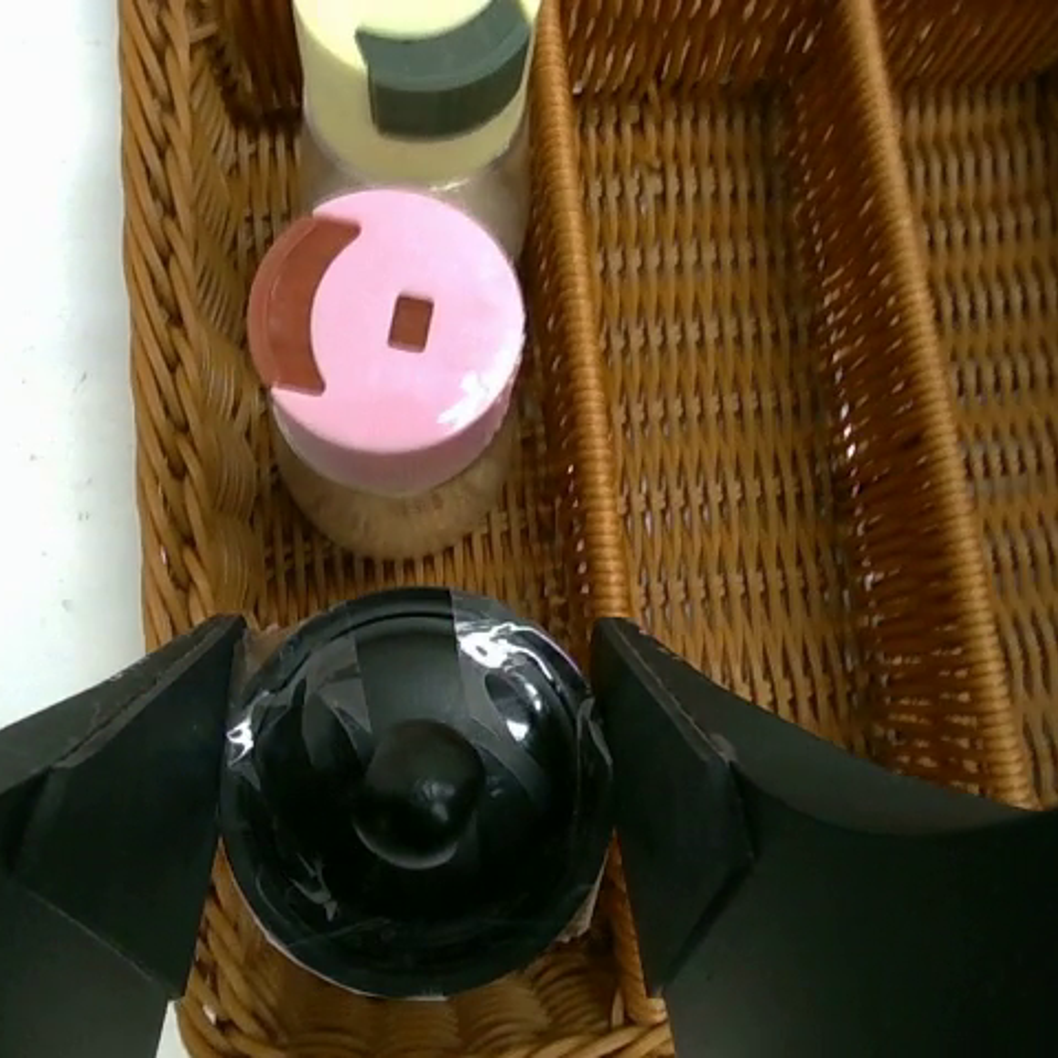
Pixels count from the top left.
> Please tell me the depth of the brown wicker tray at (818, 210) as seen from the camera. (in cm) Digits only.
25.0
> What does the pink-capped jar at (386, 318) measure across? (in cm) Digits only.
4.3
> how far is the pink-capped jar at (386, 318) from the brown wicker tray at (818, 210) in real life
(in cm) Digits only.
17.1
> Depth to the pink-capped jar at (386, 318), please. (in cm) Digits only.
14.4
